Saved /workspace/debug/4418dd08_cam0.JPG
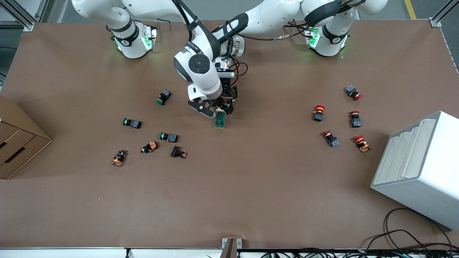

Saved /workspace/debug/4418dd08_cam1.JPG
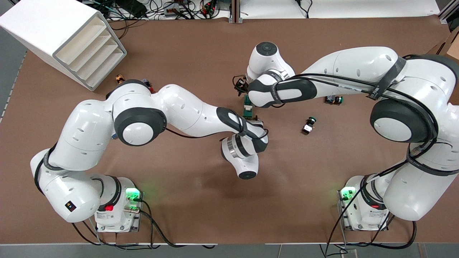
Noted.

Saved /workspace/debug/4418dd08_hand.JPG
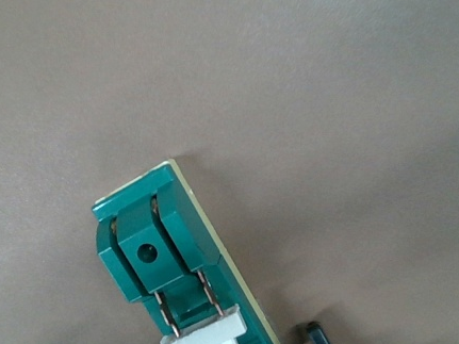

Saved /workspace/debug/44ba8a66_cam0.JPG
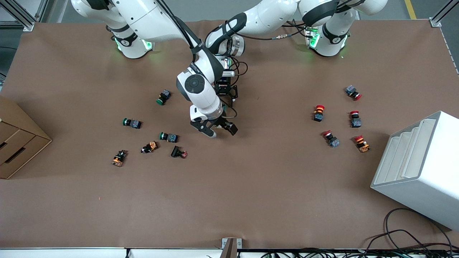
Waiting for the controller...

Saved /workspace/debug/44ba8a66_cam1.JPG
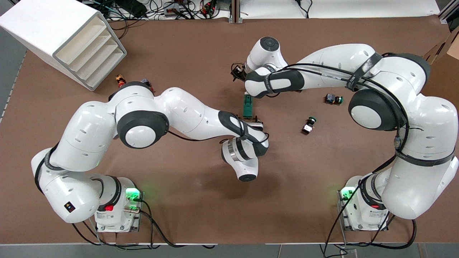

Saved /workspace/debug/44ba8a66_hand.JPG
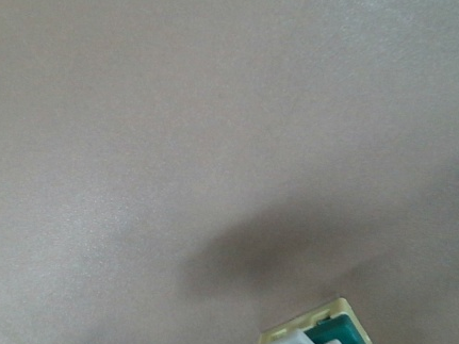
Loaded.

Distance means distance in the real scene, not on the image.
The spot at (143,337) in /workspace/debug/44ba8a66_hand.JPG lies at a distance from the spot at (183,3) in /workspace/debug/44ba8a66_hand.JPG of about 16.4 cm.
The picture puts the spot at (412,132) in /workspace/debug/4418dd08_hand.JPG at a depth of 21.1 cm.
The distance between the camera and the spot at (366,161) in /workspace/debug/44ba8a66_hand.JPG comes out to 17.7 cm.
